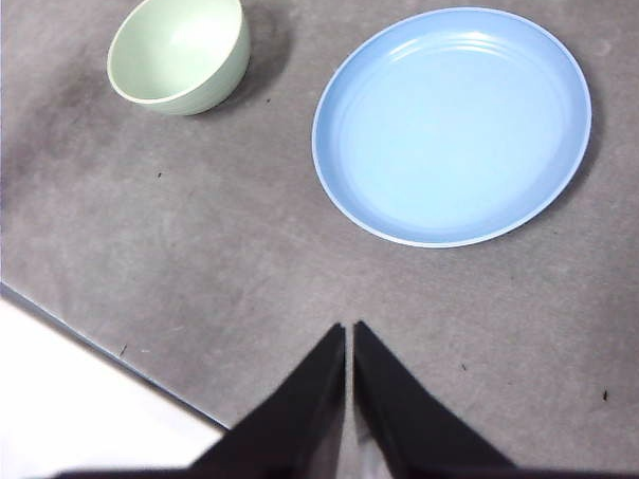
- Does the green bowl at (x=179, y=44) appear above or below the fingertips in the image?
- Above.
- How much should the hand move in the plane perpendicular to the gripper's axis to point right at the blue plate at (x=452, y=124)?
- Right: 3.2 inches / up: 0.4 inches.
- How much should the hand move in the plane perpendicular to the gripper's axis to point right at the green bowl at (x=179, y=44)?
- Left: 6.5 inches / up: 2.6 inches.
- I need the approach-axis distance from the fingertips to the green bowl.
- 15.7 inches.
